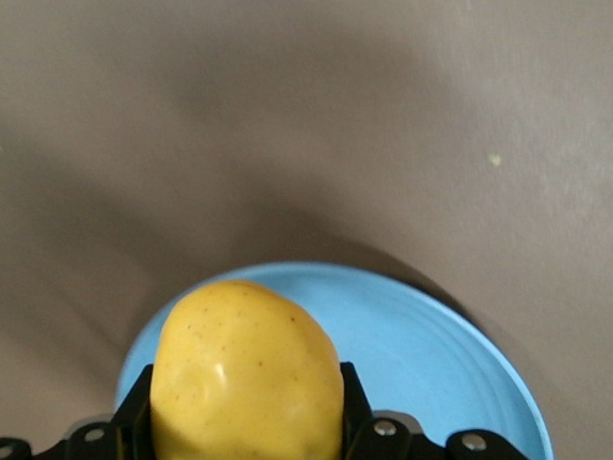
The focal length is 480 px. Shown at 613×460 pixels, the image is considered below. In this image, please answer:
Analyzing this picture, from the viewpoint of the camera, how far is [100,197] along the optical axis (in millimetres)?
233

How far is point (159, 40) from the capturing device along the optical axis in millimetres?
207

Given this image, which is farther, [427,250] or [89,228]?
[89,228]

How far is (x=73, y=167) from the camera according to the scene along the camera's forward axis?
23.1cm

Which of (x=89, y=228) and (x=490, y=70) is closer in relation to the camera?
(x=490, y=70)

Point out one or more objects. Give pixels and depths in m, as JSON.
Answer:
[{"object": "plain light-blue plate", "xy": [444, 361], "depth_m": 0.216}, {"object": "potato", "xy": [242, 391], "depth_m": 0.126}]

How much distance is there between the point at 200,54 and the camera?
206mm

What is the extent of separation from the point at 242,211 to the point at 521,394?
0.143 meters

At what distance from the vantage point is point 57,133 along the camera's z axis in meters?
0.228

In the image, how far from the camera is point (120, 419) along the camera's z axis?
0.401 feet

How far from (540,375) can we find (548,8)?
0.154 metres

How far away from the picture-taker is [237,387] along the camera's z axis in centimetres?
12.7

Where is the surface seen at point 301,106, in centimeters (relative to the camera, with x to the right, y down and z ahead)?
(-0.2, -5.3, 20.5)

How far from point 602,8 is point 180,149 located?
17.8 centimetres

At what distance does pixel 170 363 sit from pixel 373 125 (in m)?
0.125

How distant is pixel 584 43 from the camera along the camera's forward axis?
0.594 ft

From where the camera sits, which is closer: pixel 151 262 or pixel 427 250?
pixel 427 250

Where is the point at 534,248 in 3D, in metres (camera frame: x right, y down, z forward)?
(0.095, 0.008, 0.205)
